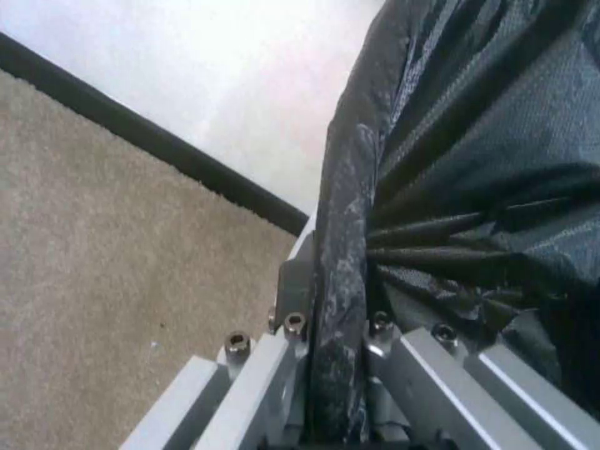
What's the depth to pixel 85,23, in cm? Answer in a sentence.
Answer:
The depth of pixel 85,23 is 39 centimetres.
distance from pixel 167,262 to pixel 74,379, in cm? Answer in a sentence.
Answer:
The real-world distance between pixel 167,262 and pixel 74,379 is approximately 16 centimetres.
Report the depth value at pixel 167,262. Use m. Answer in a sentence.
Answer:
Measured from the camera, pixel 167,262 is 0.47 metres away.
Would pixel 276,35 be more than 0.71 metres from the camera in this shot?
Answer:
No
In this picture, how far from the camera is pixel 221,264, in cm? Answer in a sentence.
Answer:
Measured from the camera, pixel 221,264 is 51 centimetres away.
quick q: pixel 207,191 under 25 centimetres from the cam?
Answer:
No
